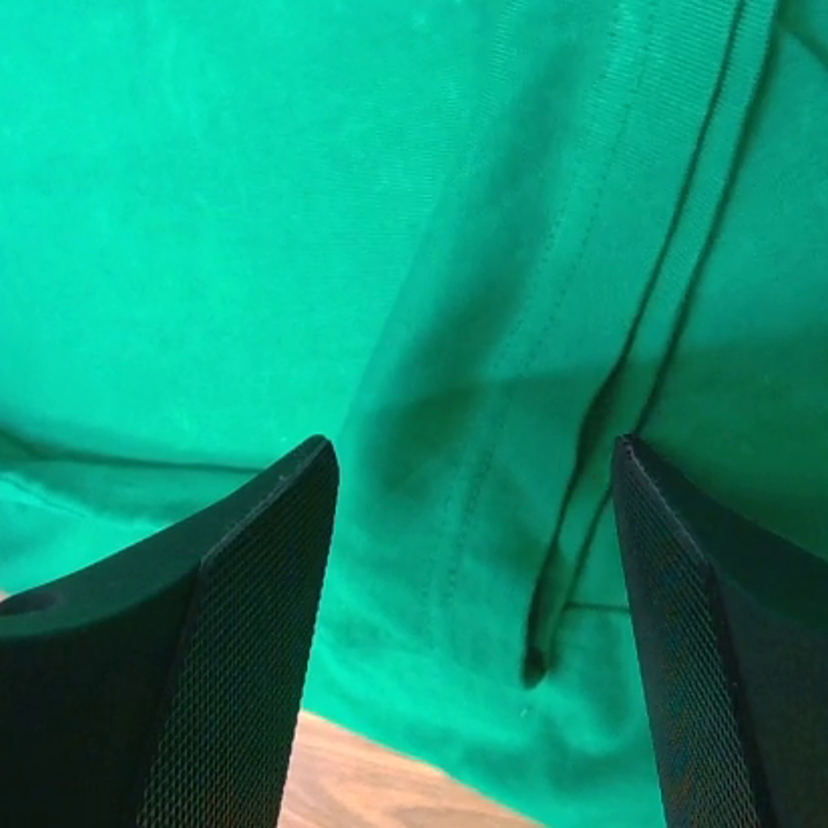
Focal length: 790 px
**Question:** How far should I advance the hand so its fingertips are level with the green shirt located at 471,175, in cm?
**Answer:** About 4.9 cm, forward only.

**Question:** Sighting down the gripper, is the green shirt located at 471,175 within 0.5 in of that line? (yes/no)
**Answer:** no

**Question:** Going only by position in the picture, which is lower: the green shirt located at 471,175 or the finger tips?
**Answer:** In the picture, the finger tips appear lower than the green shirt located at 471,175.

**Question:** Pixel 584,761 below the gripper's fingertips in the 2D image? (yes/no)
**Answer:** Yes.

